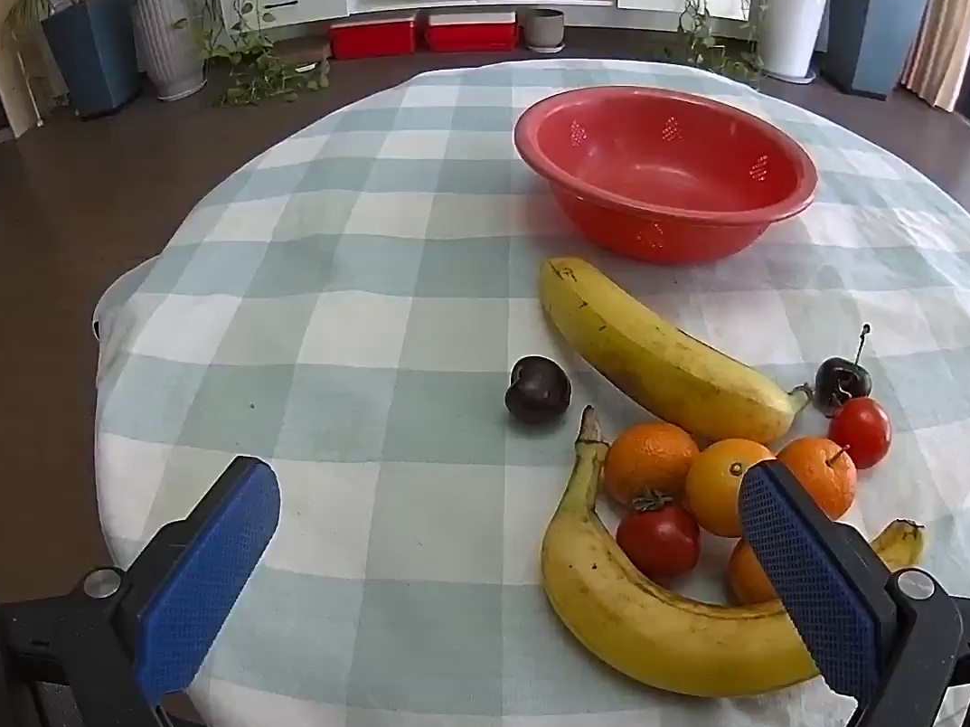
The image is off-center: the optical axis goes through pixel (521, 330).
Question: Where in 3D space is the banana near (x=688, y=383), relative to the camera? Use the camera axes x right, y up, z backward and give the answer in centimeters.
Answer: (7.6, -3.3, -22.9)

